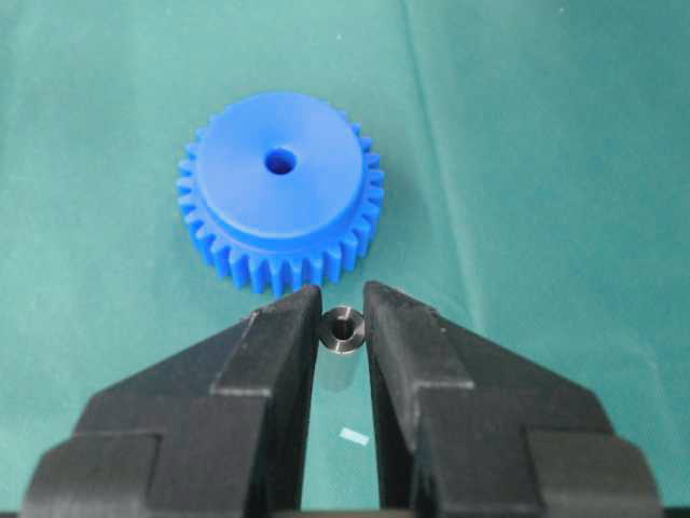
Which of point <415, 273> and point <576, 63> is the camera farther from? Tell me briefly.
The more distant is point <576, 63>.

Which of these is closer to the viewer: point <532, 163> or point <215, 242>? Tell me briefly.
Point <215, 242> is in front.

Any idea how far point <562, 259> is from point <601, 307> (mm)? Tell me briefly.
About 26 millimetres apart.

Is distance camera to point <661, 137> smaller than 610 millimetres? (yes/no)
yes

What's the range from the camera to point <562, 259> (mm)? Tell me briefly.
That's 312 millimetres.

